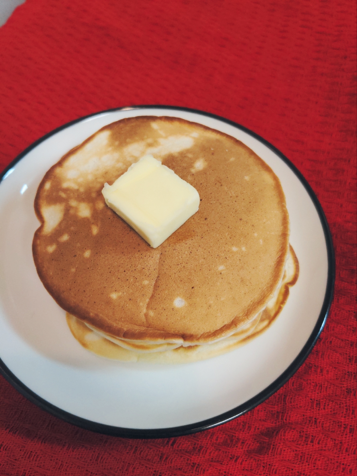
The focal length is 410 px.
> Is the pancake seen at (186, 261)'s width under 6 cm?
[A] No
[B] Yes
[A]
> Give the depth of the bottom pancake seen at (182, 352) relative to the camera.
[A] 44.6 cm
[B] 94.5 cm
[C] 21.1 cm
[C]
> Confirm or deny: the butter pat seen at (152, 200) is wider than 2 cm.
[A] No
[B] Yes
[B]
